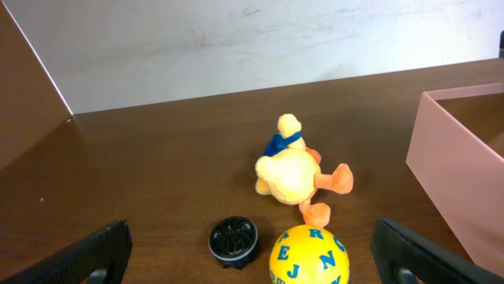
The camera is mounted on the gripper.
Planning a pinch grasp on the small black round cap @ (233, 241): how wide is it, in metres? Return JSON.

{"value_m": 0.051}

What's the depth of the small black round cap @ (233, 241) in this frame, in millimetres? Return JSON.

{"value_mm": 260}

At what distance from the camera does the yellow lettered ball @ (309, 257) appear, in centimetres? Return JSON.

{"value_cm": 20.6}

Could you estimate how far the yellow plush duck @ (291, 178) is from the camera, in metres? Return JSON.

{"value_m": 0.285}

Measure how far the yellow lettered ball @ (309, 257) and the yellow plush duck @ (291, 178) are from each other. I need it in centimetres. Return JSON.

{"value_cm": 9.5}

